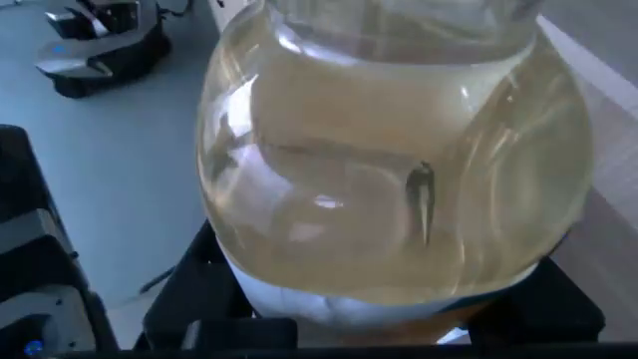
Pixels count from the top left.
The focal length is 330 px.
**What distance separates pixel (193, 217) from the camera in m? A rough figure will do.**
Approx. 1.2m

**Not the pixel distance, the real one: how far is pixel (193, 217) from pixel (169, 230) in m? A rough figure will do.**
Approx. 0.1m

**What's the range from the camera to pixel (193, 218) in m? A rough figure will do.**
Approx. 1.2m

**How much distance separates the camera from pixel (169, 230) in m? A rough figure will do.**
Approx. 1.2m

